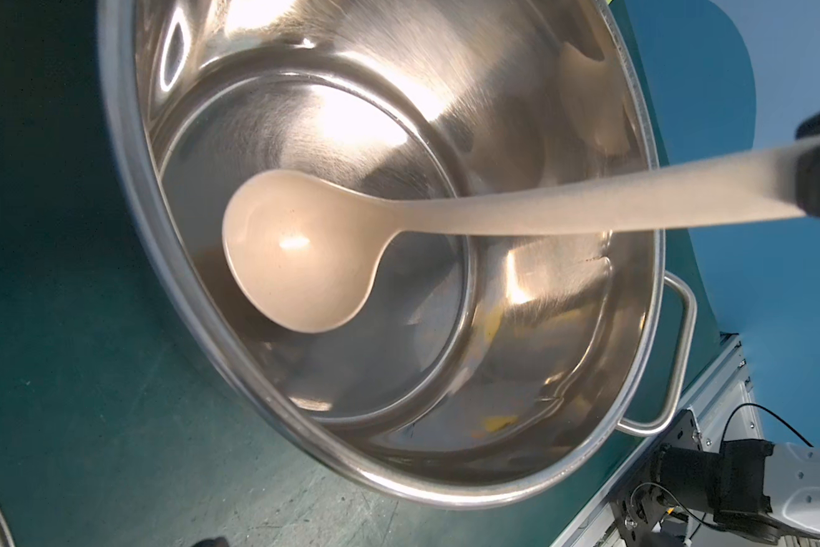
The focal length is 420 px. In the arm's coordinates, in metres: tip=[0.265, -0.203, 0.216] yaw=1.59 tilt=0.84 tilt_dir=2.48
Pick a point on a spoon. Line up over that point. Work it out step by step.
Spoon: pixel (308, 234)
Spot straight below the gripper: (385, 503)
Offset right in the image ≈ 0.008 m (measured in the arm's xy plane; from this camera angle, the point appears left of the landing spot)
Offset up in the image ≈ 0.098 m
Image right, in the arm's axes = (cos(yaw), sin(yaw)) = (cos(1.59), sin(1.59)) = (-0.019, 1.000)
Image up, in the arm's axes = (-sin(yaw), cos(yaw)) = (-1.000, -0.019)
Move = offset right * image right + offset up * image up = 0.008 * (-0.019, 1.000) + 0.098 * (-1.000, -0.019) = (-0.098, 0.006) m
Goal = tip + move = (0.265, -0.203) + (-0.098, 0.006) = (0.167, -0.197) m
Length of the move = sqrt((-0.098)^2 + 0.006^2) = 0.098 m
Already lined up (within 0.02 m)? 0.098 >= 0.02, so no
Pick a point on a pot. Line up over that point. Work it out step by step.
Pot: pixel (387, 47)
Spot straight below the gripper: (385, 503)
Offset right in the image ≈ 0.062 m
Offset up in the image ≈ 0.233 m
Image right, in the arm's axes = (cos(yaw), sin(yaw)) = (cos(1.59), sin(1.59)) = (-0.019, 1.000)
Image up, in the arm's axes = (-sin(yaw), cos(yaw)) = (-1.000, -0.019)
Move = offset right * image right + offset up * image up = 0.062 * (-0.019, 1.000) + 0.233 * (-1.000, -0.019) = (-0.234, 0.058) m
Goal = tip + move = (0.265, -0.203) + (-0.234, 0.058) = (0.031, -0.145) m
Length of the move = sqrt((-0.234)^2 + 0.058^2) = 0.241 m
Already lined up (within 0.02 m)? 0.241 >= 0.02, so no
